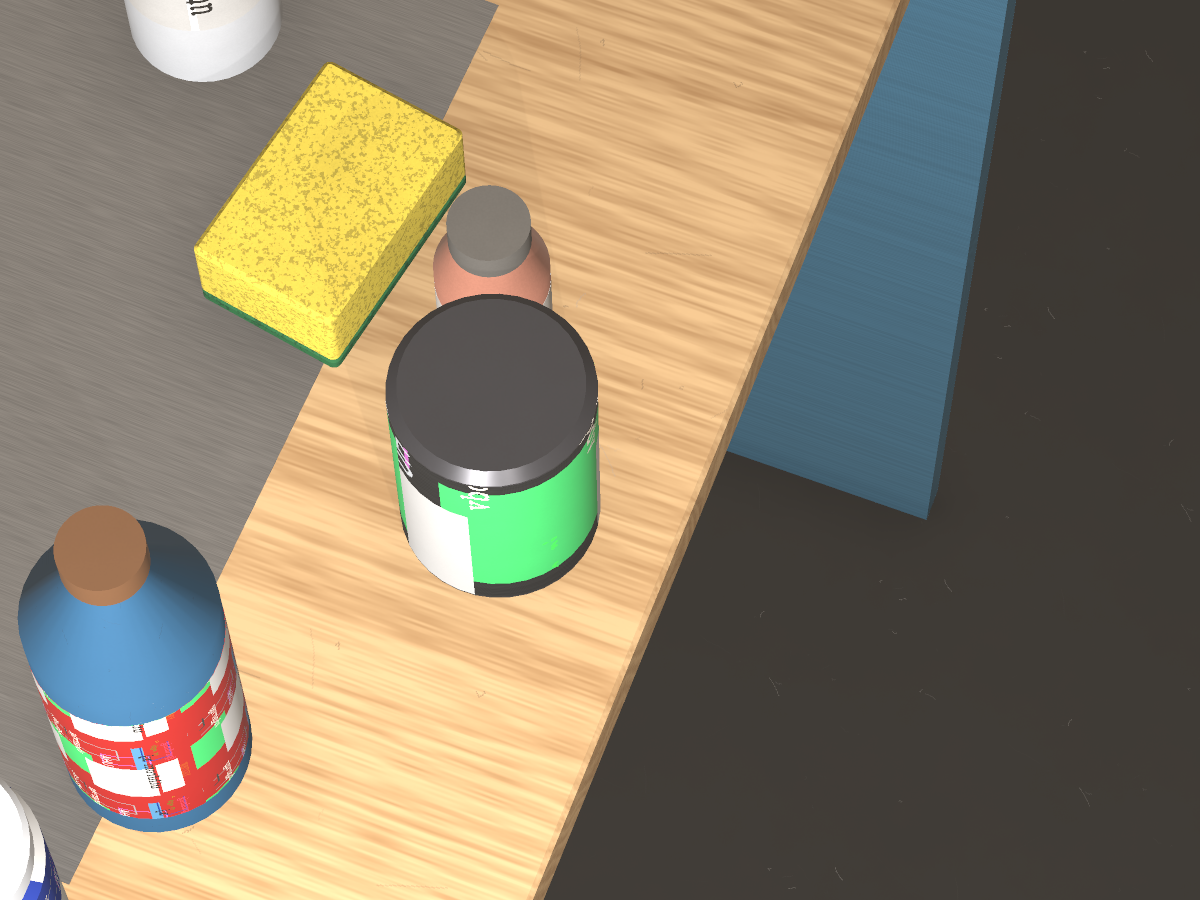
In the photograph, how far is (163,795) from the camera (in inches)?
58.87

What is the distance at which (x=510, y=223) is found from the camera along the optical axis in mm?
1505

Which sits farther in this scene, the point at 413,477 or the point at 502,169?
the point at 502,169

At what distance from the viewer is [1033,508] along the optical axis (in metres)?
2.527

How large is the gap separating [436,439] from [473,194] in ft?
0.315

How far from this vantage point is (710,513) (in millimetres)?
2527

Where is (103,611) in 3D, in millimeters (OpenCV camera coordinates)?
(-162, 53, 1389)

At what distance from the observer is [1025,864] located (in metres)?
2.437

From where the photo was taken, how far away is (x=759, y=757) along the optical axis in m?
2.465

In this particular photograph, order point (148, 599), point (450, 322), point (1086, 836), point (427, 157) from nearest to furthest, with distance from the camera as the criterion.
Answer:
point (148, 599)
point (450, 322)
point (427, 157)
point (1086, 836)

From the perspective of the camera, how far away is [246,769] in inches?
60.56

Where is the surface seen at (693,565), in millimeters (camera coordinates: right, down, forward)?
(55, 68, 2514)

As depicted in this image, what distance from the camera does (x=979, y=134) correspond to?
2.087 m

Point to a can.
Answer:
(495, 444)

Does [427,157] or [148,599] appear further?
[427,157]

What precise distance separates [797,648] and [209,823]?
0.994 metres

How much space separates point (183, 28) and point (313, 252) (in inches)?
4.24

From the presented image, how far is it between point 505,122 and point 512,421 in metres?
0.208
